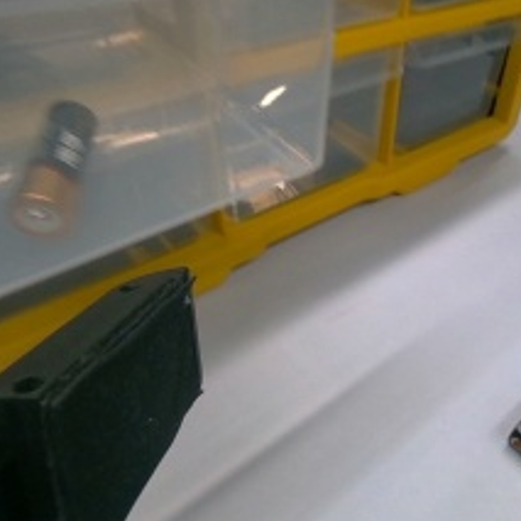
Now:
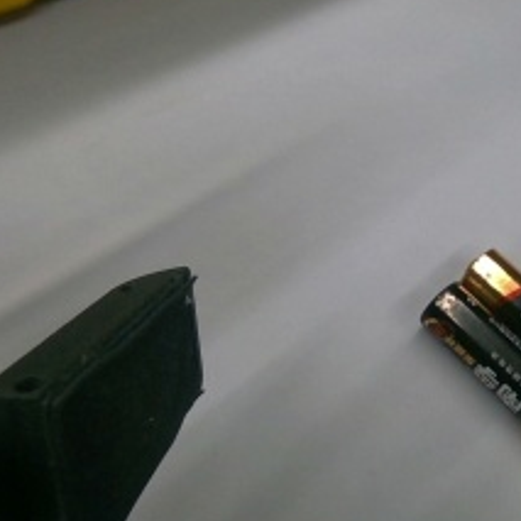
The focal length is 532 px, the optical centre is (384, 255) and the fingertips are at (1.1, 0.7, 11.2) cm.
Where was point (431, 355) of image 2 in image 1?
[515, 459]
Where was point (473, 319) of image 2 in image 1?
out of view
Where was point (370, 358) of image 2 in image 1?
[481, 461]
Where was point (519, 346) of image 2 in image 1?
out of view
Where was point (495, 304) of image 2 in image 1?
out of view
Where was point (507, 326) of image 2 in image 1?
out of view
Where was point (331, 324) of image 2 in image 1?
[453, 443]
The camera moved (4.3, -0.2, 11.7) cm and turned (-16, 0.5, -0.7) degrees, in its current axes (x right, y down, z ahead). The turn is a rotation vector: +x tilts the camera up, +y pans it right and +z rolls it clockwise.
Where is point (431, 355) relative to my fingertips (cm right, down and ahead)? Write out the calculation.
Same point in image 1: (515, 459)
Lens distortion: small
With the camera's turn undone = (515, 459) rotated by (16, -0.5, 0.7) degrees = (501, 303)
Shift in x = 501 − 431 = 70 px
Pixels from centre = 501 − 384 = 117 px
Depth = (focal length × move right − pixels from centre × move ahead) ÷ shift = (532 × 4.3 − 117 × 11.7) ÷ 70 = (2287.6 − 1368.9) ÷ 70 = 918.7 ÷ 70 = 13.1 cm
Right of the camera = (x − centre x) × depth ÷ focal length = (431 − 384) × 13.1 ÷ 532 = 1.2 cm
Down from the camera = (y − centre y) × depth ÷ focal length = (355 − 255) × 13.1 ÷ 532 = 2.5 cm
From the fingertips = (right, down, depth) − fingertips = (1.2, 2.5, 13.1) − (1.1, 0.7, 11.2) = (0.1, 1.8, 1.9) cm
Between the fingers? no
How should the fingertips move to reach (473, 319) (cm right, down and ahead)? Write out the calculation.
Same point in image 1: out of view, so can't triangulate
Estimated depth ≈ 13.2 cm
Right of the camera = (x − centre x) × depth ÷ focal length = (473 − 384) × 13.2 ÷ 532 = 2.2 cm
Down from the camera = (y − centre y) × depth ÷ focal length = (319 − 255) × 13.2 ÷ 532 = 1.6 cm
From the fingertips = (right, down, depth) − fingertips = (2.2, 1.6, 13.2) − (1.1, 0.7, 11.2) = (1.1, 0.9, 2.0) cm
Between the fingers? no
